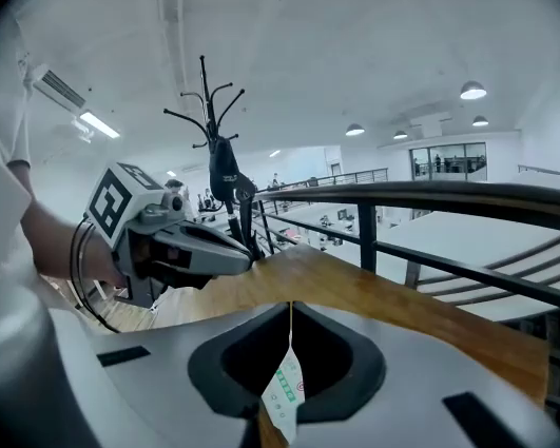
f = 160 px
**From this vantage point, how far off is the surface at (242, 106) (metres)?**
3.28m, roughly.

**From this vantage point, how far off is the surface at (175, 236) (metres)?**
0.15m, roughly.

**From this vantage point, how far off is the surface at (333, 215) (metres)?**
5.17m, roughly.

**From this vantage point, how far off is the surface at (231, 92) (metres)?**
2.98m, roughly.

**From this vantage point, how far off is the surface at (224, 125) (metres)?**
3.44m, roughly.

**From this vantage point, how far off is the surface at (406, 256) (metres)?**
0.43m, roughly.

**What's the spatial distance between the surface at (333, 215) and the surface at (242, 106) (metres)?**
Straight line: 4.14m.

